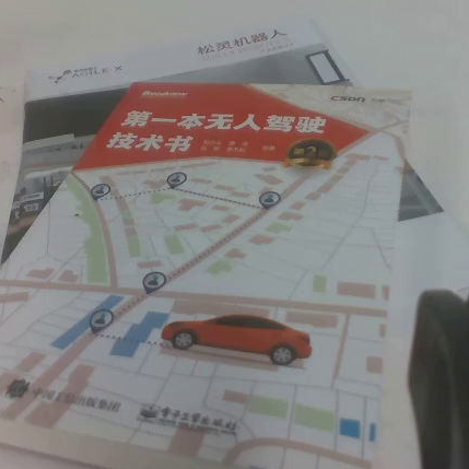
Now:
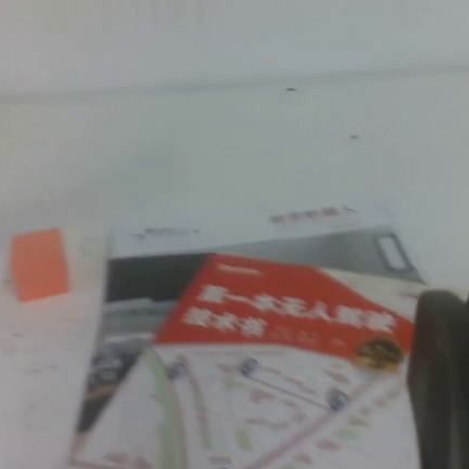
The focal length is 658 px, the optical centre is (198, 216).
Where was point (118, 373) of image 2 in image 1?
[42, 203]
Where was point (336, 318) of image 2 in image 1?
[266, 127]
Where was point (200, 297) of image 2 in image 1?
[123, 124]
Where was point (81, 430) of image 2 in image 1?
[4, 256]
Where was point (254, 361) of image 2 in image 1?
[182, 174]
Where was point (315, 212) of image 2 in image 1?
[244, 38]
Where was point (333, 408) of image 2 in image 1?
[265, 207]
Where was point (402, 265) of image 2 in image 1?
[336, 77]
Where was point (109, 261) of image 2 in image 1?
[27, 105]
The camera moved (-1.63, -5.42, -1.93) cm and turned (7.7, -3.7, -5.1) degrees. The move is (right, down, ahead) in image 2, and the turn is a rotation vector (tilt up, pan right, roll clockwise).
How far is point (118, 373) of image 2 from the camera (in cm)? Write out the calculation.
Same point in image 1: (42, 203)
Lens distortion: small
Corrected for the turn = (42, 203) rotated by (-7.7, 3.7, 5.1) degrees = (83, 279)
Shift in y = 279 - 373 = -94 px
Pixels from centre = 279 - 216 = 63 px
Depth = (focal length * move down - pixels from centre * move ahead) / shift = (658 * (-5.42) - 63 * (-1.93)) / (-94) = (-3566.36 - (-121.59)) / (-94) = -3444.77 / (-94) = 36.6 cm
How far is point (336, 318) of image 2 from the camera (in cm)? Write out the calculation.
Same point in image 1: (266, 127)
Lens distortion: small
Corrected for the turn = (266, 127) rotated by (-7.7, 3.7, 5.1) degrees = (312, 224)
Shift in y = 224 - 318 = -94 px
Pixels from centre = 224 - 216 = 8 px
Depth = (focal length * move down - pixels from centre * move ahead) / shift = (658 * (-5.42) - 8 * (-1.93)) / (-94) = (-3566.36 - (-15.44)) / (-94) = -3550.92 / (-94) = 37.8 cm
